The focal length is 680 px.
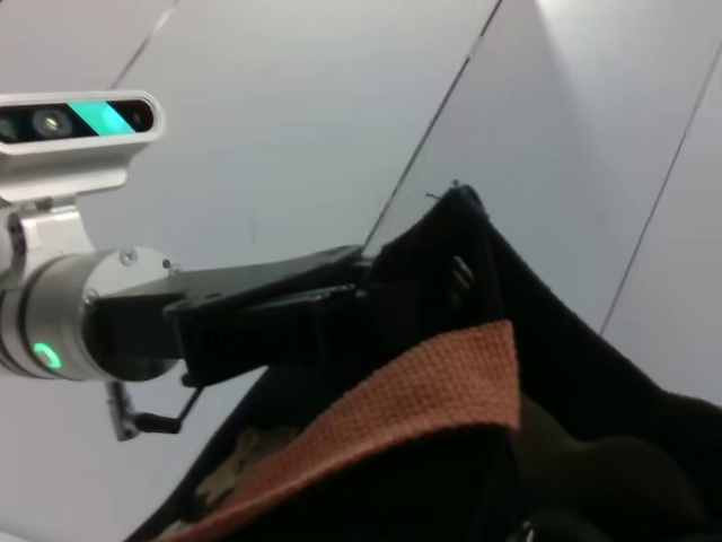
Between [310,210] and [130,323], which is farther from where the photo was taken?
[310,210]

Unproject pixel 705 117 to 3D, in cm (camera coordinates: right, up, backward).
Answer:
(36.1, 16.6, -74.0)

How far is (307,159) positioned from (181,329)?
2.277 ft

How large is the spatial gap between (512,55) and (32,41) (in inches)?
23.62

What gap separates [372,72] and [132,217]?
0.376 meters

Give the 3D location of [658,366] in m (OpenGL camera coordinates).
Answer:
(0.272, -0.088, -0.645)

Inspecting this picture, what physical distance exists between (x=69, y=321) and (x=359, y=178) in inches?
27.22

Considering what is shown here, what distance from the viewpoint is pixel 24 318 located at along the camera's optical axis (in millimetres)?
269

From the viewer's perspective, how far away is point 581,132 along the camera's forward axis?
2.690ft

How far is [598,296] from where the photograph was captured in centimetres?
70.6

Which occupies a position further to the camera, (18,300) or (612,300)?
(612,300)

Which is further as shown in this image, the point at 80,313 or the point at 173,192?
the point at 173,192

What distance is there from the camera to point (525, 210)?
81.5 centimetres

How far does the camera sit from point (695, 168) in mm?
719

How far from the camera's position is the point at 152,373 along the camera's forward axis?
25.9 cm

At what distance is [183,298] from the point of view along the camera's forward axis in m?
0.212

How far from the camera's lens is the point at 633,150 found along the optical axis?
2.506ft
